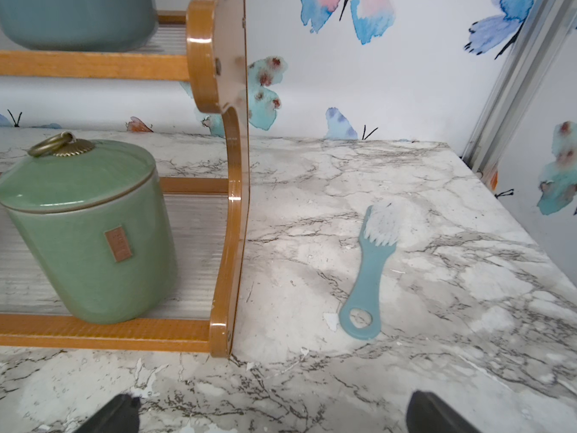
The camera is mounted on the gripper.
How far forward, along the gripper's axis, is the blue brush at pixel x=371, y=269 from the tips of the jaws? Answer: 15.7 centimeters
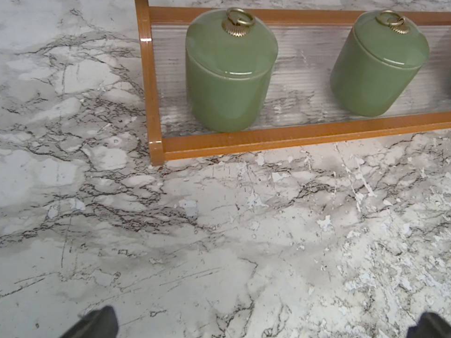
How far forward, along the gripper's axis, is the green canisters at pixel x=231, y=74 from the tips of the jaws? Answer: 16.9 centimeters
